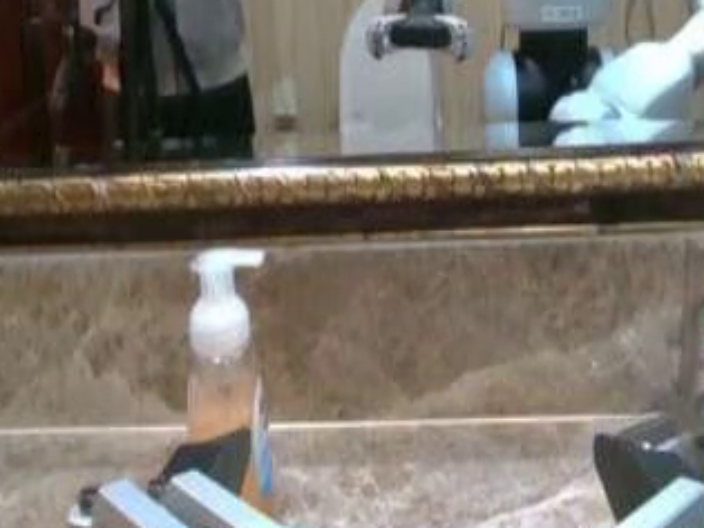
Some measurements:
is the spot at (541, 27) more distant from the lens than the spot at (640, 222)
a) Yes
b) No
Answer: a) Yes
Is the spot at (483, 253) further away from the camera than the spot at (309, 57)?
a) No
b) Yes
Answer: a) No
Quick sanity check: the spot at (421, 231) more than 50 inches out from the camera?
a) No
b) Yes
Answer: a) No
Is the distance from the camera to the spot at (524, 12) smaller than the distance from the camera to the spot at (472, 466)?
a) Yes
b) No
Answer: b) No
